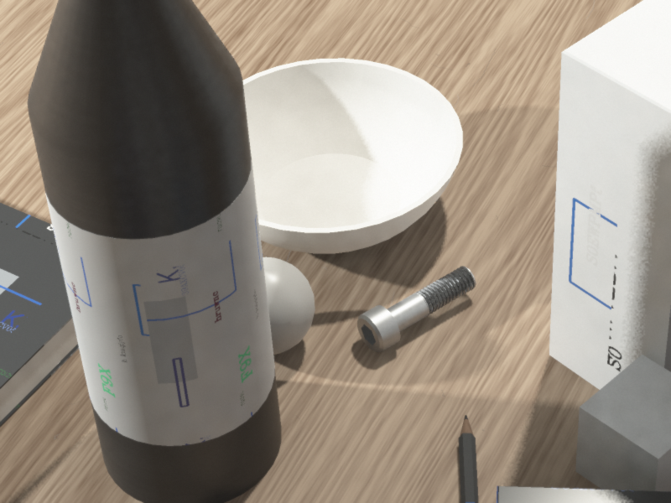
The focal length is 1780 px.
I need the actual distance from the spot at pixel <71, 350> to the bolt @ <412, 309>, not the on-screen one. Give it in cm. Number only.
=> 15.3
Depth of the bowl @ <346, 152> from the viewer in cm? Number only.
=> 87.9
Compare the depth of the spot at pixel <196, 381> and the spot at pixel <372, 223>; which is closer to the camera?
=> spot at pixel <196, 381>
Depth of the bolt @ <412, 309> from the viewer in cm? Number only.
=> 78.4
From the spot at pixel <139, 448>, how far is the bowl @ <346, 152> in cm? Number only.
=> 23.1
